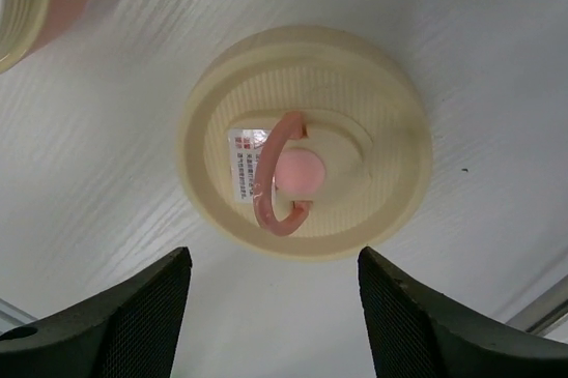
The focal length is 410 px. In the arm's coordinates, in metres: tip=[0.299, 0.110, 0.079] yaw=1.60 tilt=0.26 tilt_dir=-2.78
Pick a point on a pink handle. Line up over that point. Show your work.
Pink handle: pixel (289, 128)
Spot straight below the gripper: (277, 215)
Offset right in the picture ~ 0.003 m
Offset up in the picture ~ 0.029 m
Picture right, in the arm's axes = (cos(yaw), sin(yaw)) = (cos(1.60), sin(1.60)) = (-0.029, 1.000)
Picture up, in the arm's axes = (-sin(yaw), cos(yaw)) = (-1.000, -0.029)
Move = offset right * picture right + offset up * picture up = 0.003 * (-0.029, 1.000) + 0.029 * (-1.000, -0.029) = (-0.029, 0.002) m
New position = tip + move = (0.299, 0.110) + (-0.029, 0.002) = (0.270, 0.112) m
Length of the move = sqrt((-0.029)**2 + 0.002**2) = 0.029 m
Lined up to begin with (within 0.02 m)? 0.029 >= 0.02, so no
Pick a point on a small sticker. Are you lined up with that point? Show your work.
Small sticker: pixel (246, 142)
Spot straight below the gripper: (277, 215)
Offset right in the picture ~ -0.016 m
Offset up in the picture ~ 0.019 m
Picture right, in the arm's axes = (cos(yaw), sin(yaw)) = (cos(1.60), sin(1.60)) = (-0.029, 1.000)
Picture up, in the arm's axes = (-sin(yaw), cos(yaw)) = (-1.000, -0.029)
Move = offset right * picture right + offset up * picture up = -0.016 * (-0.029, 1.000) + 0.019 * (-1.000, -0.029) = (-0.019, -0.017) m
New position = tip + move = (0.299, 0.110) + (-0.019, -0.017) = (0.280, 0.093) m
Length of the move = sqrt((-0.019)**2 + (-0.017)**2) = 0.025 m
Lined up (within 0.02 m)? 0.025 >= 0.02, so no
